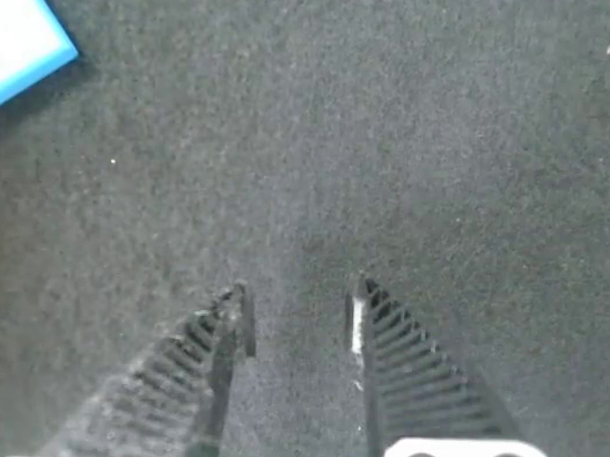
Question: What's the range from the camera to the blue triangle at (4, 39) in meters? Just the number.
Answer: 0.126

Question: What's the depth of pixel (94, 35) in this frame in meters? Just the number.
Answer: 0.134

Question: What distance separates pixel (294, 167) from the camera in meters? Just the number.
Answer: 0.139

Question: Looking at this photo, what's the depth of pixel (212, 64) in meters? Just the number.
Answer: 0.135

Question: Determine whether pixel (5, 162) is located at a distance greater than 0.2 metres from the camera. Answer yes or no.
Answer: No.

